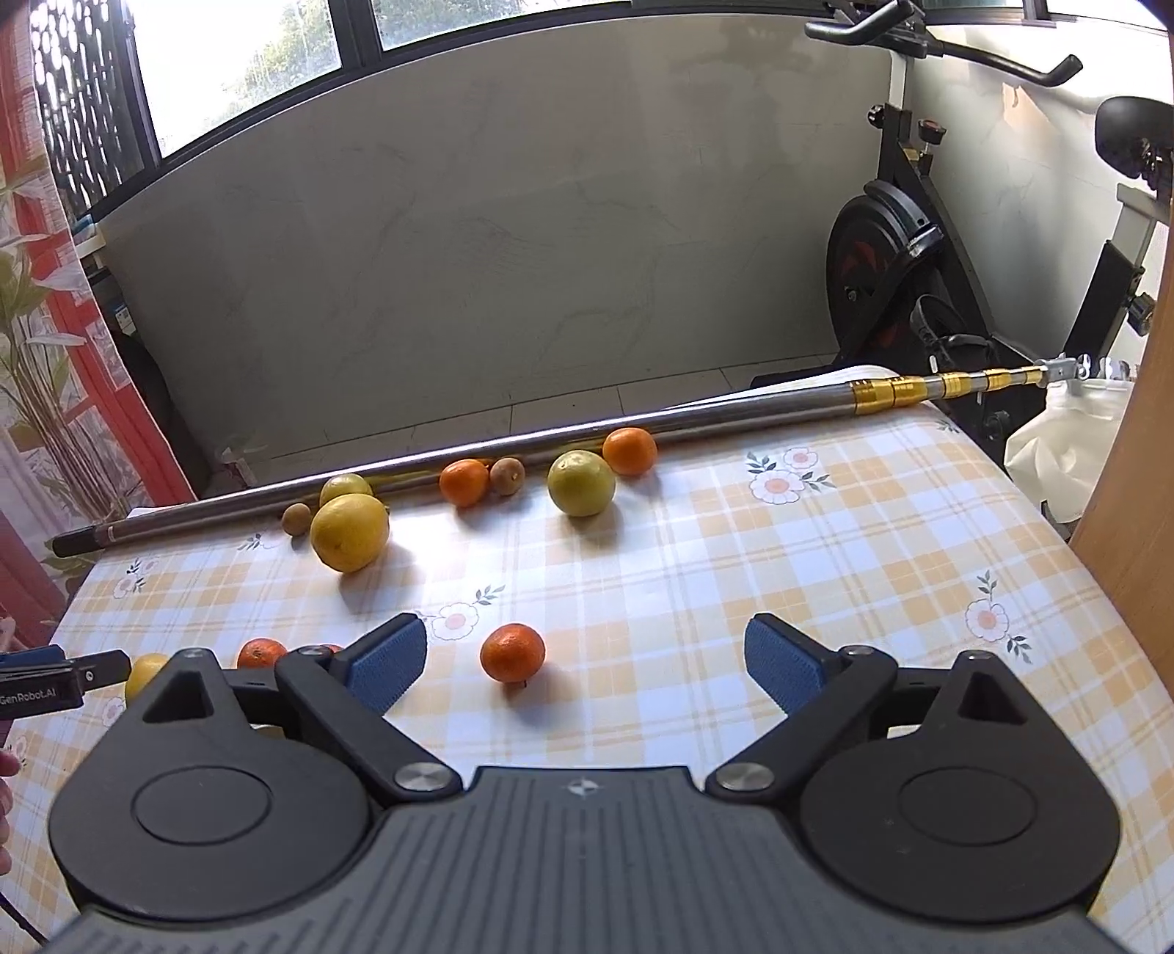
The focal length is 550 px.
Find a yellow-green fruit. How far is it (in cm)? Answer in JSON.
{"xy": [580, 481], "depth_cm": 37.3}
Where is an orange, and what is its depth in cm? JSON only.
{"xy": [629, 448], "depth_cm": 40.1}
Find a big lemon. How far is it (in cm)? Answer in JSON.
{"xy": [348, 531], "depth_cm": 36.2}
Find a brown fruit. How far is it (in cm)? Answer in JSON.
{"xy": [507, 475], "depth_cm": 41.7}
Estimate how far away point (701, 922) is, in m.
0.04
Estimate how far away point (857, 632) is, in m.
0.27
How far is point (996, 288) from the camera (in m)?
0.89
